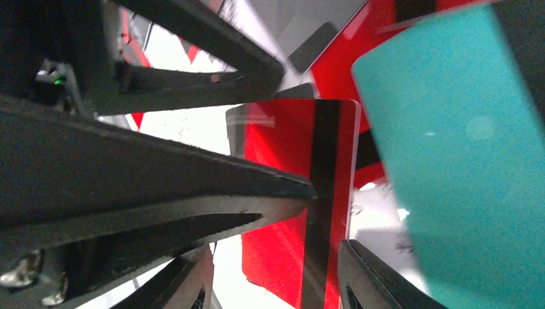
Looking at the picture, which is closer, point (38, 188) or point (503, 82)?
point (38, 188)

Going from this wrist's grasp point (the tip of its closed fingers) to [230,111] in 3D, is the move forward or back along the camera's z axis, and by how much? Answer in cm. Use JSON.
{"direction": "forward", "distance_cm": 3.8}

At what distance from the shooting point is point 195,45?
0.289 feet

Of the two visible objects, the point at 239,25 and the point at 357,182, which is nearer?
the point at 357,182

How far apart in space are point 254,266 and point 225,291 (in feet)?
0.104

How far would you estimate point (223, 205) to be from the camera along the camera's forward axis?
0.060m

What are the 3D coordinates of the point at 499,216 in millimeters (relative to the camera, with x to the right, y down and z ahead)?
(55, 14, 66)

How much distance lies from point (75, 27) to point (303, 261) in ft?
0.364

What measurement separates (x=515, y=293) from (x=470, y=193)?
0.082ft

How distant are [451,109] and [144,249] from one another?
88mm

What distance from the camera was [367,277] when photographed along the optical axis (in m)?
0.068

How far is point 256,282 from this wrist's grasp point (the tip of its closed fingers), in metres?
0.047

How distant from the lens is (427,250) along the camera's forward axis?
0.078 metres

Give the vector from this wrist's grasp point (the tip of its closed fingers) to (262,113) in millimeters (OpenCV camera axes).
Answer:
(-7, -52, 23)

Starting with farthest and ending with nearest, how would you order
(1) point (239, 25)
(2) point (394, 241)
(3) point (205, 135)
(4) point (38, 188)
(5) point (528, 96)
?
1. (3) point (205, 135)
2. (1) point (239, 25)
3. (2) point (394, 241)
4. (5) point (528, 96)
5. (4) point (38, 188)

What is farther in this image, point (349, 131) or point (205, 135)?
point (205, 135)

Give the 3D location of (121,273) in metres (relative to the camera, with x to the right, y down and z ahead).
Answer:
(-0.039, 0.030, 0.071)

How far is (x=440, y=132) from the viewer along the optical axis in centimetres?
7.3

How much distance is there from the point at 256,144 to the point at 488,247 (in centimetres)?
8.7

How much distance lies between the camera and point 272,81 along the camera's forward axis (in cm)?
10.5

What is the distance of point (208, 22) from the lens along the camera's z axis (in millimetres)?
83

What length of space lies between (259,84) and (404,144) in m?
0.056

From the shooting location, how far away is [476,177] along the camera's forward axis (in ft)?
0.224

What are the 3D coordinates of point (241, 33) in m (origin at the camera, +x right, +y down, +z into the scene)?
(-0.011, -0.041, 0.092)

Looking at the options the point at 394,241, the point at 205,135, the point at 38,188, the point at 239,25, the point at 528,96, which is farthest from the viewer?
the point at 205,135

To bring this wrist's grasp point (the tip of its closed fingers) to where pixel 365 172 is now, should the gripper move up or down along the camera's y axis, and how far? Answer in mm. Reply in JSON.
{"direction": "up", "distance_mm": 29}

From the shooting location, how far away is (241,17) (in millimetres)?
121
